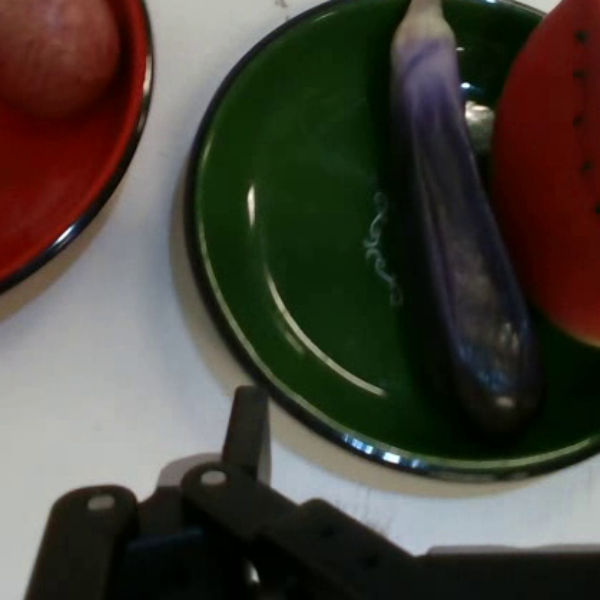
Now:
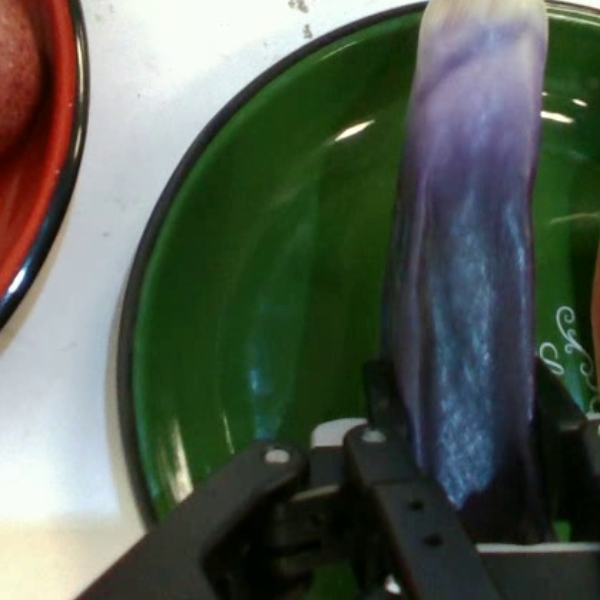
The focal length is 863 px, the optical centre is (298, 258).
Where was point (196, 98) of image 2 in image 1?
[217, 64]
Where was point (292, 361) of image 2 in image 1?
[294, 225]
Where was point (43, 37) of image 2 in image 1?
[121, 20]
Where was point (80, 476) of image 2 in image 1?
[160, 302]
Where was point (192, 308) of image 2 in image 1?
[228, 188]
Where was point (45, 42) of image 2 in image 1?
[122, 23]
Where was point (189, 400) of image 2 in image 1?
[231, 242]
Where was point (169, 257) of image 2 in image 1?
[213, 151]
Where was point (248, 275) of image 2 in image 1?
[261, 172]
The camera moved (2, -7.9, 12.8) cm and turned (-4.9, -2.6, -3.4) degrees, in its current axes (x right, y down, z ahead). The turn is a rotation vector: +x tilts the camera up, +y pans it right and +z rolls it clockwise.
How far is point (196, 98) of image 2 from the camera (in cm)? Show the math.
Match in image 1: (217, 64)
Lens distortion: small
Corrected for the turn = (217, 64) rotated by (4.9, 2.6, 3.4) degrees = (269, -18)
Parallax in y = -18 − 98 = -116 px
Pixels from centre = -18 − 258 = -276 px
Depth = (focal length × move down − pixels from centre × move ahead) / parallax = (863 × (-7.9) − (-276) × 12.8) / (-116) = (-6817.7 − (-3532.8)) / (-116) = -3284.9 / (-116) = 28.3 cm
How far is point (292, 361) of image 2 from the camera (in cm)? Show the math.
Match in image 1: (294, 225)
Lens distortion: small
Corrected for the turn = (294, 225) rotated by (4.9, 2.6, 3.4) degrees = (337, 152)
Parallax in y = 152 − 361 = -209 px
Pixels from centre = 152 − 258 = -106 px
Depth = (focal length × move down − pixels from centre × move ahead) / parallax = (863 × (-7.9) − (-106) × 12.8) / (-209) = (-6817.7 − (-1356.8)) / (-209) = -5460.9 / (-209) = 26.1 cm
